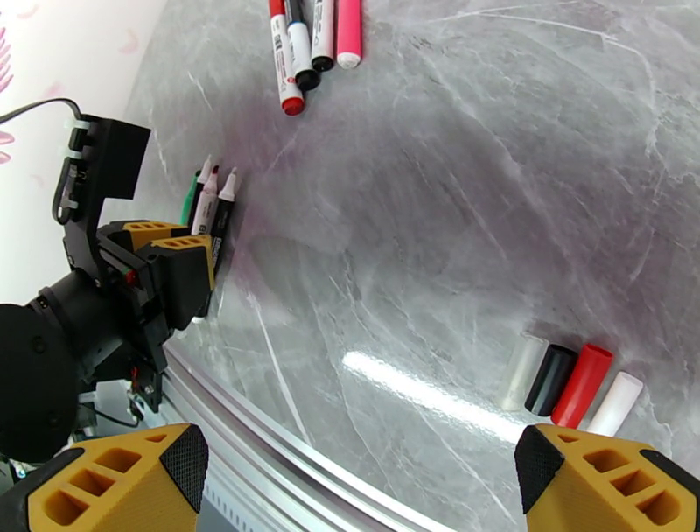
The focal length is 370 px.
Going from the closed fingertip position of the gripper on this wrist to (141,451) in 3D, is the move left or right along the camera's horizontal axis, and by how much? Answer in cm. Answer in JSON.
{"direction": "left", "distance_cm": 5.4}

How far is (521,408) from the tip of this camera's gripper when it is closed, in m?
0.102

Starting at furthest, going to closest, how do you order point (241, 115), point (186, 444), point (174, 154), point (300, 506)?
point (174, 154), point (241, 115), point (300, 506), point (186, 444)

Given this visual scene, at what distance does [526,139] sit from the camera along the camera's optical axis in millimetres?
160

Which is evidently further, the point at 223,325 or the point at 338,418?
the point at 223,325

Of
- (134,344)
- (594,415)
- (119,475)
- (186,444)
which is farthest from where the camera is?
(134,344)

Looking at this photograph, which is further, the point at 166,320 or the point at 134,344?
the point at 166,320

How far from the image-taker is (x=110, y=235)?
20.2cm

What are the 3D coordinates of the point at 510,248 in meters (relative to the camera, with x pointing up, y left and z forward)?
(0.009, -0.072, 0.166)

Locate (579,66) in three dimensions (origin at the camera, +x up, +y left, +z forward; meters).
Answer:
(0.102, -0.112, 0.140)

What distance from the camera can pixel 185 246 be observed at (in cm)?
21.8

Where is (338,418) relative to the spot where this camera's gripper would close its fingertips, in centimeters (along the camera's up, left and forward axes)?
(-4.8, 1.6, 13.4)

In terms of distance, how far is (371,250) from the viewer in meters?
0.212

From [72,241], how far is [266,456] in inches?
8.67

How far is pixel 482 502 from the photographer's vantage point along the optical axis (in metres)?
0.166

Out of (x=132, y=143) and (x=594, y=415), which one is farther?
(x=132, y=143)

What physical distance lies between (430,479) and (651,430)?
128mm

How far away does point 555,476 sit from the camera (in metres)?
0.068

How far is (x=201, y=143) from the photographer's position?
328mm

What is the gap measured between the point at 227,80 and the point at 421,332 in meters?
0.294

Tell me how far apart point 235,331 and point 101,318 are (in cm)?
12.7

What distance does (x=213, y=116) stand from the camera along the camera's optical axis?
319mm

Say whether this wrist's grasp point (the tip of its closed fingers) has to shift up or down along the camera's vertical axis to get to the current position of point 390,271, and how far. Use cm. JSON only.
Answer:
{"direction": "up", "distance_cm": 4.7}

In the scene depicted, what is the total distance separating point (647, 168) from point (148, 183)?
1.636 ft

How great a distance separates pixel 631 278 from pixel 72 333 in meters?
0.281

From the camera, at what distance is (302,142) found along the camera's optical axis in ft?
0.808

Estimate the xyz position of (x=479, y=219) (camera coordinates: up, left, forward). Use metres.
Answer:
(0.024, -0.059, 0.175)
